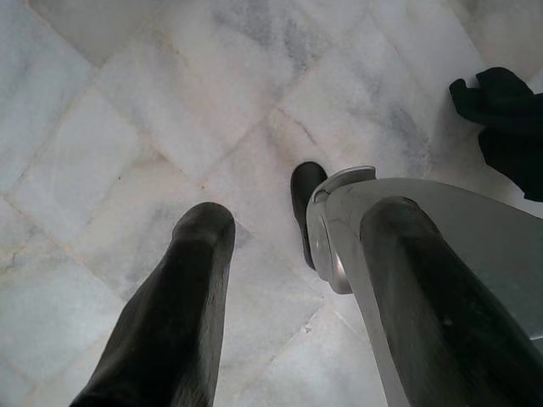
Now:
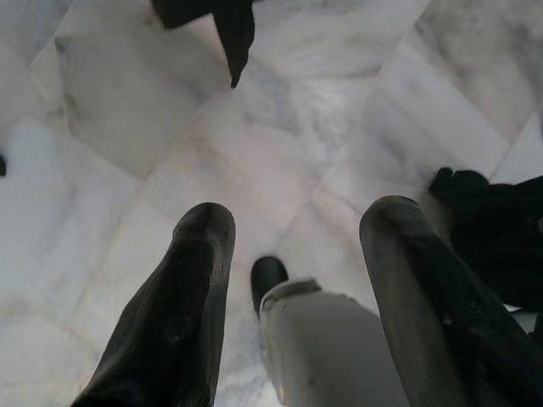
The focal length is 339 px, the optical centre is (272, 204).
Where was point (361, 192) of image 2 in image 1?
[322, 121]
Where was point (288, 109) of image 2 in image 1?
[261, 16]
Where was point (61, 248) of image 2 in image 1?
[10, 122]
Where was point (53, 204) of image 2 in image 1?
[6, 76]
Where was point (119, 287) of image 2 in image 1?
[60, 171]
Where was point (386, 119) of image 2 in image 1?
[369, 45]
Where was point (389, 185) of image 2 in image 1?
[354, 120]
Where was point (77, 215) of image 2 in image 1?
[28, 92]
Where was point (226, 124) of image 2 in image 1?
[192, 21]
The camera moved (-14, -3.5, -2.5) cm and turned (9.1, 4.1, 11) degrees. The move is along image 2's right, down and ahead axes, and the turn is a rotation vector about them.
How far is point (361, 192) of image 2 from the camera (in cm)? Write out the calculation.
In image 1: (322, 121)
Lens distortion: small
Without the rotation = (322, 121) rotated by (-9.1, -4.1, -11) degrees = (285, 171)
Disparity in x = 285 - 361 = -76 px
Pixels from centre = 285 - 272 = 13 px
Depth = (focal length × move right - pixels from centre × move ahead) / disparity = (339 × (-14) - 13 × (-2.5)) / (-76) = (-4746 - (-32.5)) / (-76) = -4713.5 / (-76) = 62.0 cm
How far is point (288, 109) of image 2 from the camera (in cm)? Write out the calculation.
In image 1: (261, 16)
Lens distortion: small
Without the rotation = (261, 16) rotated by (-9.1, -4.1, -11) degrees = (210, 87)
Disparity in x = 210 - 288 = -78 px
Pixels from centre = 210 - 272 = -62 px
Depth = (focal length × move right - pixels from centre × move ahead) / disparity = (339 × (-14) - (-62) × (-2.5)) / (-78) = (-4746 - 155) / (-78) = -4901 / (-78) = 62.8 cm
